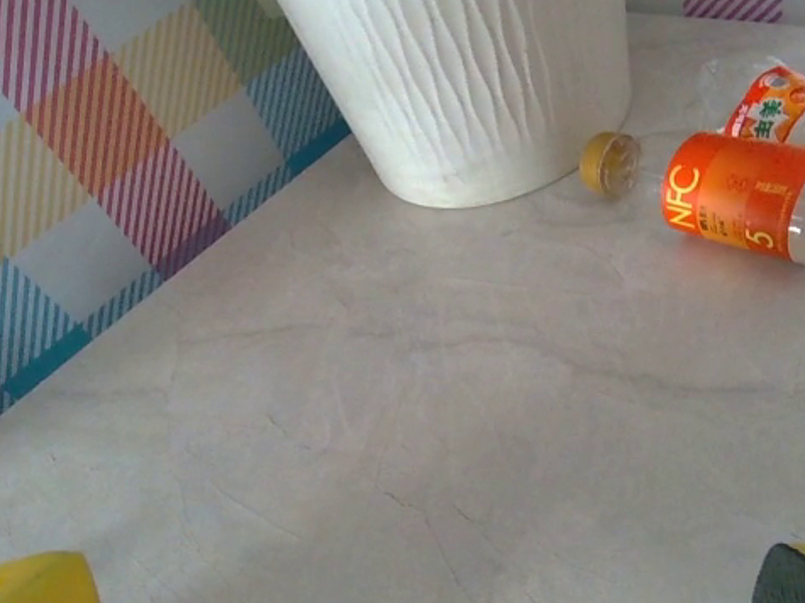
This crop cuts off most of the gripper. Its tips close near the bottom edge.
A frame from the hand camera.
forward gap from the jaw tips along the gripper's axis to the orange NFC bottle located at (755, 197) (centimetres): 26.7
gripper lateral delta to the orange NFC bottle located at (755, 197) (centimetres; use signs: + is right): 17.1
